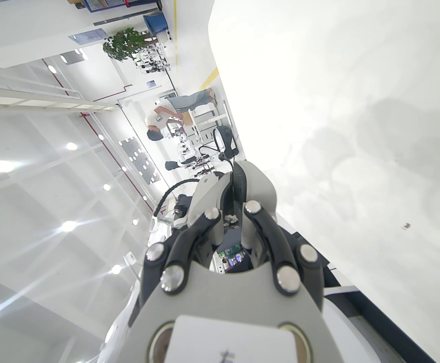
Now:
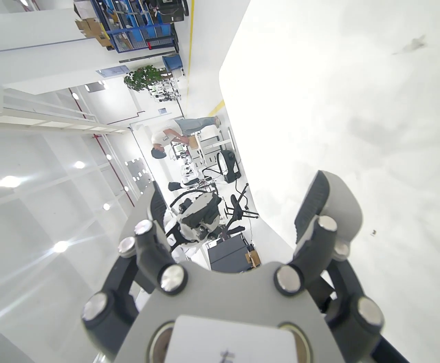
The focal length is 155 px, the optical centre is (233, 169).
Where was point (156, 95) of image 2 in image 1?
[143, 65]
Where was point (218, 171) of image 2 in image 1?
[215, 148]
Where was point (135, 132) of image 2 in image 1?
[125, 109]
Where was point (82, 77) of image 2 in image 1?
[56, 47]
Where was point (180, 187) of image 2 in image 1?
[177, 166]
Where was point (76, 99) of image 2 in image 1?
[54, 73]
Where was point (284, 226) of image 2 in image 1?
[287, 207]
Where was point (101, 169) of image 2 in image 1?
[95, 150]
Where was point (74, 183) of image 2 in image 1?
[70, 165]
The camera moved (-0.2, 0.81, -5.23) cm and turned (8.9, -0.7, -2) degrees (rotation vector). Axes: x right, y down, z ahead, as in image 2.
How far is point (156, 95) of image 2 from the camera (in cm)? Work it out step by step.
Same point in image 1: (143, 65)
Lens distortion: small
Corrected for the turn = (143, 65) rotated by (-8.9, 0.7, 2) degrees = (156, 95)
Disparity in x = 156 - 156 = 0 px, too small to triangulate
Estimated depth ≈ 550.9 cm
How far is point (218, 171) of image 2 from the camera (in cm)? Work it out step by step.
Same point in image 1: (215, 148)
Lens distortion: small
Corrected for the turn = (215, 148) rotated by (-8.9, 0.7, 2) degrees = (217, 172)
Disparity in x = 217 - 218 = -1 px, too small to triangulate
Estimated depth ≈ 343.7 cm
